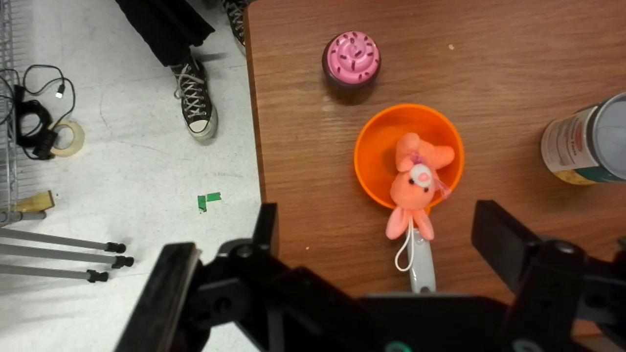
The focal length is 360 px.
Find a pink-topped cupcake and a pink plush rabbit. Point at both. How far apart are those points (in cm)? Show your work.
Pink-topped cupcake: pixel (350, 59), depth ≈ 28.9 cm
Pink plush rabbit: pixel (422, 158), depth ≈ 29.0 cm
Gap in the image plane ≈ 9.9 cm
Depth gap = 29.0 − 28.9 = 0.1 cm
Straight-line distance = √(gap in the image plane² + depth gap²) = √(9.9² + 0.1²) = 9.9 cm
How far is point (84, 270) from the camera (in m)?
1.030
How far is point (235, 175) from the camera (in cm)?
110.0
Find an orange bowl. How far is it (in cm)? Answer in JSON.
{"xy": [403, 119], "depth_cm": 31.6}
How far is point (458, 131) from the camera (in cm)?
32.7
